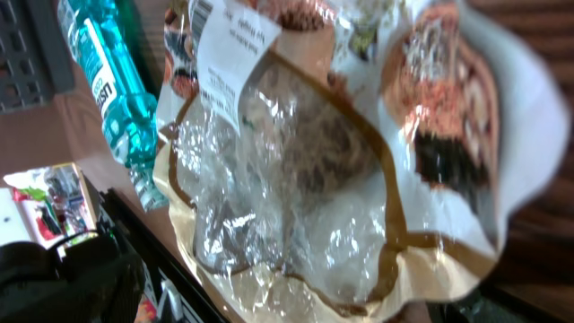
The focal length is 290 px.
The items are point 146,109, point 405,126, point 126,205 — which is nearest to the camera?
point 405,126

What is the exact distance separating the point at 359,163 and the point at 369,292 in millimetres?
45

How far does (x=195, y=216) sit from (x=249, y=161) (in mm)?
87

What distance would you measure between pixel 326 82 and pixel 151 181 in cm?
17.6

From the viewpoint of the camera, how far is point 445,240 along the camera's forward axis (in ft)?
0.217

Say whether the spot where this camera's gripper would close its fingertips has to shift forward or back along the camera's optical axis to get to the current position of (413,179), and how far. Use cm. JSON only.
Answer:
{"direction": "back", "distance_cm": 2.5}

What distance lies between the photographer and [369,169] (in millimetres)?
77

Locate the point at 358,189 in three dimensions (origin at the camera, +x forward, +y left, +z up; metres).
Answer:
(0.080, -0.020, -0.008)

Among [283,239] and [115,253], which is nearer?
[283,239]

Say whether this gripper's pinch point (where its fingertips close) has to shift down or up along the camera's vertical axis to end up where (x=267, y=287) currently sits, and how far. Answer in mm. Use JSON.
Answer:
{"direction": "down", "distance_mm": 24}

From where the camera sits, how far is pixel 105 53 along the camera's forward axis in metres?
0.207

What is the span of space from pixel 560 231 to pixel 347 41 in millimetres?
68

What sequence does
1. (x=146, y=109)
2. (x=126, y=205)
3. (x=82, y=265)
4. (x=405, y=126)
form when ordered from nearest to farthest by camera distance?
(x=405, y=126) < (x=146, y=109) < (x=82, y=265) < (x=126, y=205)

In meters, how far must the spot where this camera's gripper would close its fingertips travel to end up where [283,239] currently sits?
0.016

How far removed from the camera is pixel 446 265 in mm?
68

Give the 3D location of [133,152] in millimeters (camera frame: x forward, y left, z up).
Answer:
(207, 108, 6)

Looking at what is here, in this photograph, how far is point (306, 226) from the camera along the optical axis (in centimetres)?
9.6

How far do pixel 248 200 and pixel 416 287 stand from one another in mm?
67

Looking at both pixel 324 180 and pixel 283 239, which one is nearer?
pixel 324 180

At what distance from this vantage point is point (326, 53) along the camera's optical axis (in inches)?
2.93

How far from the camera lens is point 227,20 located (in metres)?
0.093

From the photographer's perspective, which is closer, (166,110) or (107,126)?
(166,110)

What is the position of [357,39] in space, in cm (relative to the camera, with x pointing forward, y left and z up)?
(6.9, -1.7, 2.9)

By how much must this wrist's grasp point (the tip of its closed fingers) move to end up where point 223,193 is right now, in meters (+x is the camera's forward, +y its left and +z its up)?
(0.041, 0.028, 0.020)

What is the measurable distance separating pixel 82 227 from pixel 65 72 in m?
1.804

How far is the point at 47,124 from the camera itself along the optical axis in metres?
0.721

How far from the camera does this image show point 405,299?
8.1 cm
